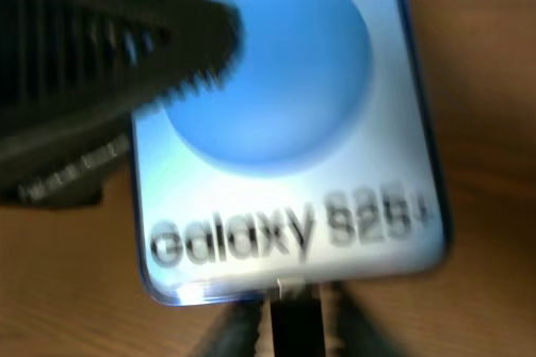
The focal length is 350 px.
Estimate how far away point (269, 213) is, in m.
0.077
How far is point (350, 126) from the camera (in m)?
0.076
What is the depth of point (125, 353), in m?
0.293
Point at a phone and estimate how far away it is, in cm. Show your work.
Pixel: (291, 192)
Edge pixels: (133, 165), (428, 119)
Apparent size = √((428 − 133)² + (165 − 119)²) = 299 px
Actual size ≈ 6.8 cm
Depth = focal length × actual size ÷ apparent size = 350 × 6.8 ÷ 299 = 8.0 cm
